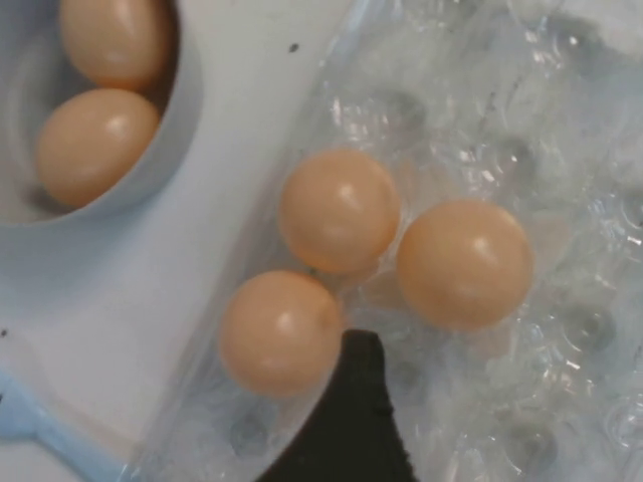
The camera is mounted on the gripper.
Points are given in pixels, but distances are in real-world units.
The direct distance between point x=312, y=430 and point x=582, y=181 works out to 161 millimetres.
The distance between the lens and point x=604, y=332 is 194 millimetres.
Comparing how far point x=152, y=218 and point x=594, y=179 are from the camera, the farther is point x=152, y=218.
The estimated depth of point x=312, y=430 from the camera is 76 millimetres.
